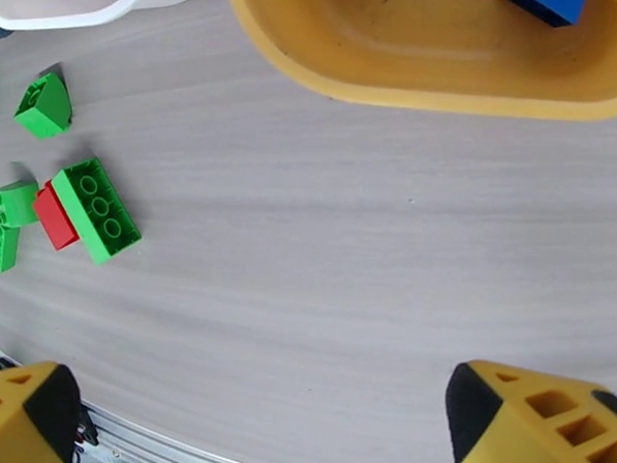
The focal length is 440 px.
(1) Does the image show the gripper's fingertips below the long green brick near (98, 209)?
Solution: yes
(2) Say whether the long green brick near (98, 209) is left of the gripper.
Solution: yes
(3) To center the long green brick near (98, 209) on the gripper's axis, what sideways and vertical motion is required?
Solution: left by 112 millimeters and down by 53 millimeters
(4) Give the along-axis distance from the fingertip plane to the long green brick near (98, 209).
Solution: 169 millimeters
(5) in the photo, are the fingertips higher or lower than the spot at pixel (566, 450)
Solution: higher
